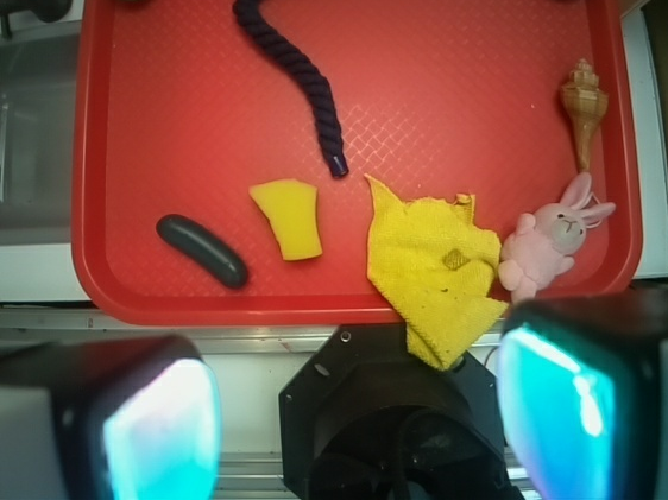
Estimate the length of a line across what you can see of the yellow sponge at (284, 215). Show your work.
Physical size ≈ 5.3 cm
Edge pixels: (282, 179), (288, 260)
Apparent size = sqrt((288 - 282)^2 + (260 - 179)^2) = 81 px
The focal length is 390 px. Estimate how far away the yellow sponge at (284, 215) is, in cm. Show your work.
Depth = focal length * physical size / apparent size = 390 * 5.3 / 81 = 25.5 cm
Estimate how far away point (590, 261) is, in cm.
28.0
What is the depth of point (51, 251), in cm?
28.6
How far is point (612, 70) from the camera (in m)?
0.278
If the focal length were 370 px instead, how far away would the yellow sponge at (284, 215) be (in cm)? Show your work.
Depth = focal length * physical size / apparent size = 370 * 5.3 / 81 = 24.2 cm
